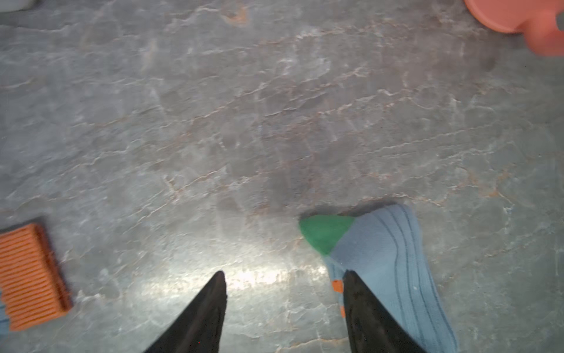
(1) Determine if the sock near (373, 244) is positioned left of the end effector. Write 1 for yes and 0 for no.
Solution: 0
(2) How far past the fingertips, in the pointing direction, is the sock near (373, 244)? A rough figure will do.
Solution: 0.05 meters
